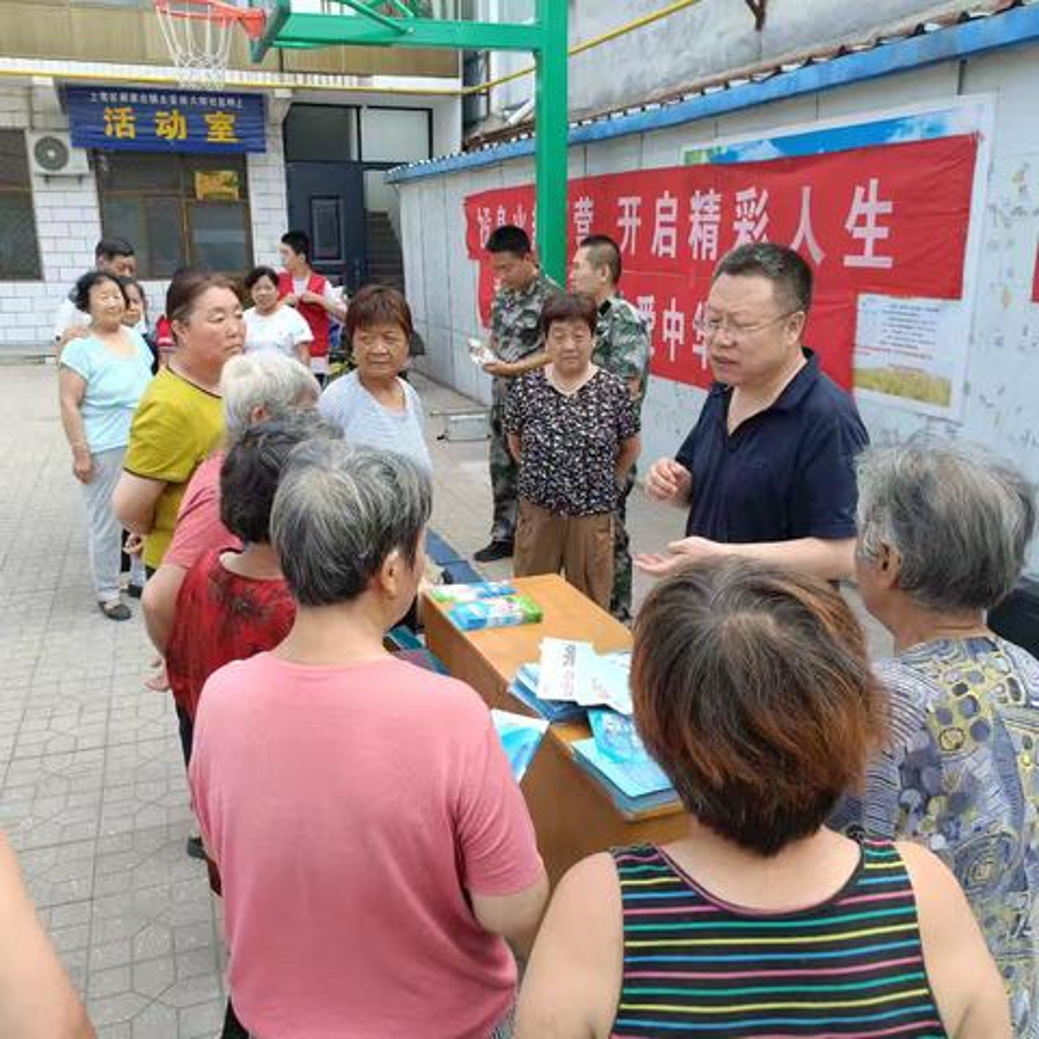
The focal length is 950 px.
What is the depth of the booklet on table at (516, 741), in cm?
184.3
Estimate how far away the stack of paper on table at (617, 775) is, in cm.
177.5
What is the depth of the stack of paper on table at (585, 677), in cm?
212.1
